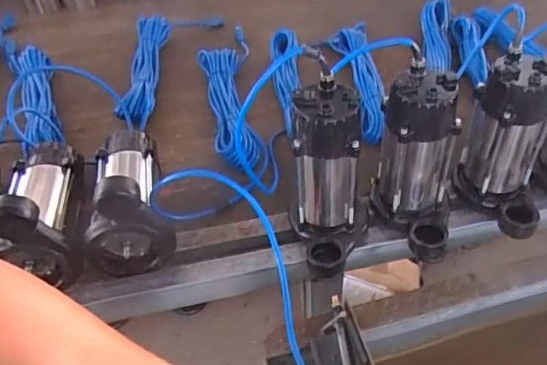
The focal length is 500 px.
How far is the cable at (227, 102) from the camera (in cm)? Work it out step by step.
Opposite edges: (222, 48), (259, 173)
Actual size: about 25.3 cm
Size in the image = sqrt((259 - 222)^2 + (173 - 48)^2) = 130 px
Distance = focal length * actual size / size in the image = 500 * 25.3 / 130 = 97.3 cm
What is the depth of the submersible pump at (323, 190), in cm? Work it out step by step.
Opposite edges: (328, 76), (328, 277)
Actual size: about 27.8 cm
Size in the image = 277 - 76 = 201 px
Distance = focal length * actual size / size in the image = 500 * 27.8 / 201 = 69.2 cm
